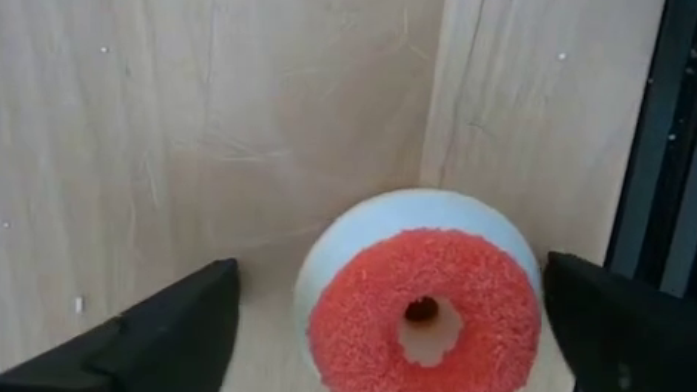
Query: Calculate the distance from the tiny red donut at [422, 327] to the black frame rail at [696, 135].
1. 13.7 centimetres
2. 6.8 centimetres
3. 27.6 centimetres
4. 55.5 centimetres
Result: 2
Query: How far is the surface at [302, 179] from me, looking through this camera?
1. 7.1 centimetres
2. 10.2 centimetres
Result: 2
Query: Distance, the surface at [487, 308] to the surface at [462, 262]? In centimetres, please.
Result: 1.0 centimetres.
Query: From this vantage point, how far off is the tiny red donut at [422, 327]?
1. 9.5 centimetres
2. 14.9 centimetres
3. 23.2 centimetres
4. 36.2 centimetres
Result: 1
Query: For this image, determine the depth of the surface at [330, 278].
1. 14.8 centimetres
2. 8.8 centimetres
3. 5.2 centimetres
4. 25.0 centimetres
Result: 2
